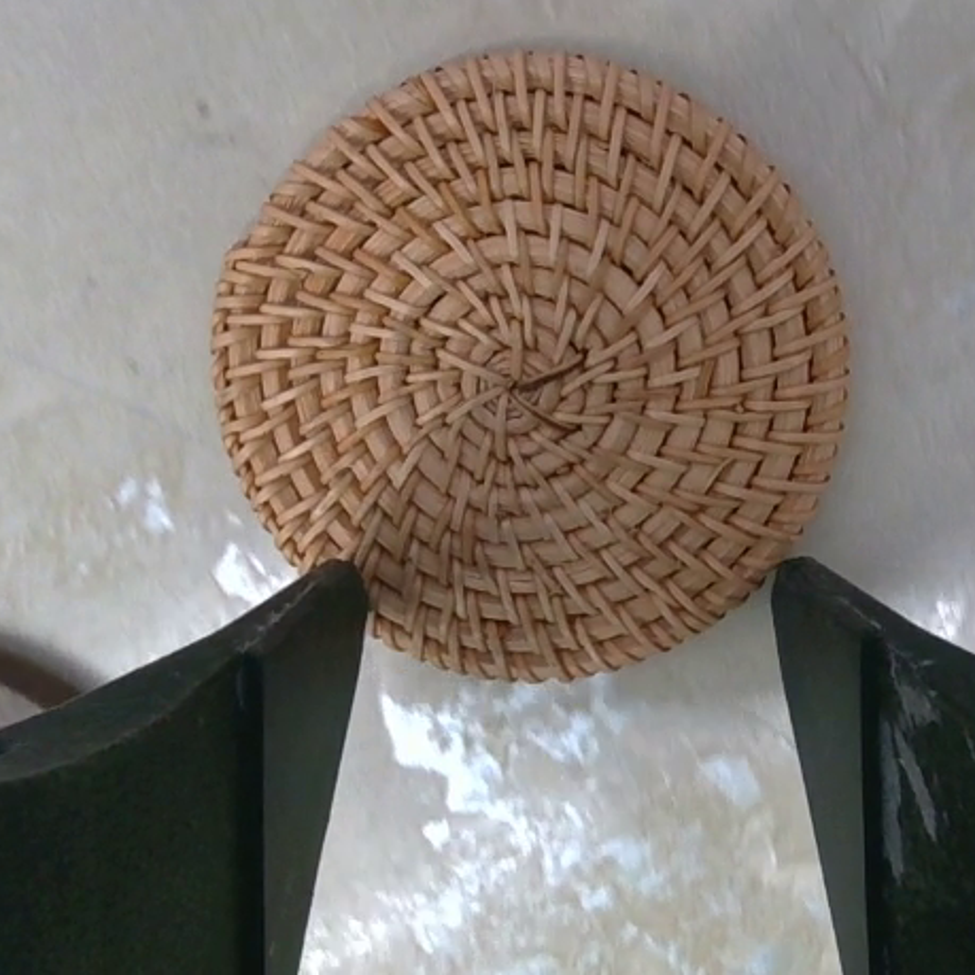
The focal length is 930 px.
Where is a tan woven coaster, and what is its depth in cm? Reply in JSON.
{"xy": [532, 343], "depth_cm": 14.1}
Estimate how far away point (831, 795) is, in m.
0.119
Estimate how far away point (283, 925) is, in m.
0.109
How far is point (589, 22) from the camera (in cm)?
13.6
